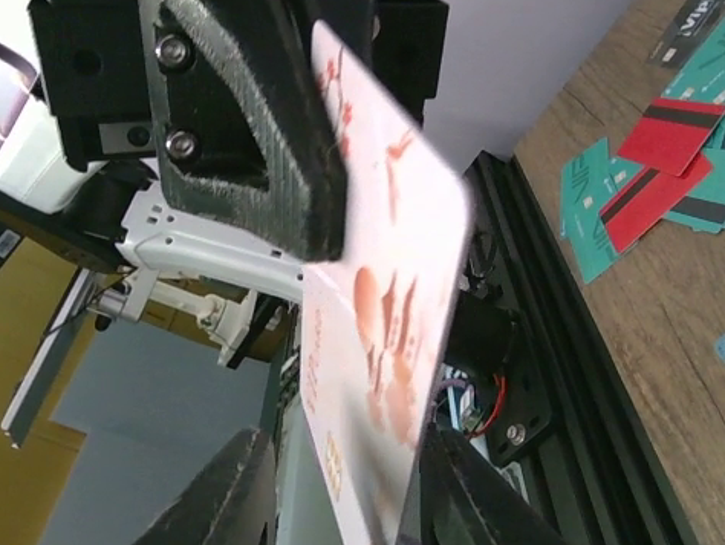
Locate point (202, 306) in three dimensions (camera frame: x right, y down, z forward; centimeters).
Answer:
(-39.5, 8.4, 146.1)

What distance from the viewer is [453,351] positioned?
487mm

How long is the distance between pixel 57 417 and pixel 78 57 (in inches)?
143.60

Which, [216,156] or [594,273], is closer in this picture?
[216,156]

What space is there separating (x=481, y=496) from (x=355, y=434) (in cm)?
3.0

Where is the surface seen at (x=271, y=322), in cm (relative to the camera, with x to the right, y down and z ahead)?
(-23.1, 12.5, 151.3)

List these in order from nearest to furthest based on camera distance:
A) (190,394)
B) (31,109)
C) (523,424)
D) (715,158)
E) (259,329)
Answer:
1. (31,109)
2. (715,158)
3. (523,424)
4. (259,329)
5. (190,394)

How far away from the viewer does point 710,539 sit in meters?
0.306

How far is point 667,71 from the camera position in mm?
480

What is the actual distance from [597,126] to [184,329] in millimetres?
3795

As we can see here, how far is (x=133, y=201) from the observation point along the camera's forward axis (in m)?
0.463

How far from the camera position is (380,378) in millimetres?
81

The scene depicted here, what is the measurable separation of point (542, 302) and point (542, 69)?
320mm

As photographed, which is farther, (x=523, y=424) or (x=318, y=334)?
(x=523, y=424)

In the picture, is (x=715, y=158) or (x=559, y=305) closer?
(x=715, y=158)

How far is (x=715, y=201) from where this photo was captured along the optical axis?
38.4 cm

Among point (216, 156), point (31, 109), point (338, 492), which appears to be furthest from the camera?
point (31, 109)

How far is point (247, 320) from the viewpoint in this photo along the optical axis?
1.468m

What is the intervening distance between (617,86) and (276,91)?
20.72 inches

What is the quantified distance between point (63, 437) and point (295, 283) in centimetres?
332.9

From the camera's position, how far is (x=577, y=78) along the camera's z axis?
1.979 ft

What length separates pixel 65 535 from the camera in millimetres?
3009

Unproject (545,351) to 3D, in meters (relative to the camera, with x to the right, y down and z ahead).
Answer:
(0.141, 0.061, 0.472)
